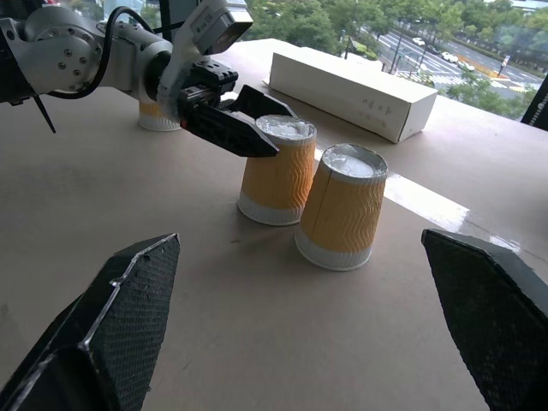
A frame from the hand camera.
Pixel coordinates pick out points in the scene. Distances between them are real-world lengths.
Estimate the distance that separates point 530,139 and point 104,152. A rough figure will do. 61 centimetres
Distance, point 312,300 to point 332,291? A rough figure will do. 2 centimetres
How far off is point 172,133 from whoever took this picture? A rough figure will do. 45 centimetres
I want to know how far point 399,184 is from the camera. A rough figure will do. 38 centimetres
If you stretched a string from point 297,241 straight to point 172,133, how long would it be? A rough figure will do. 25 centimetres
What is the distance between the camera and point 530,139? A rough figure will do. 52 centimetres
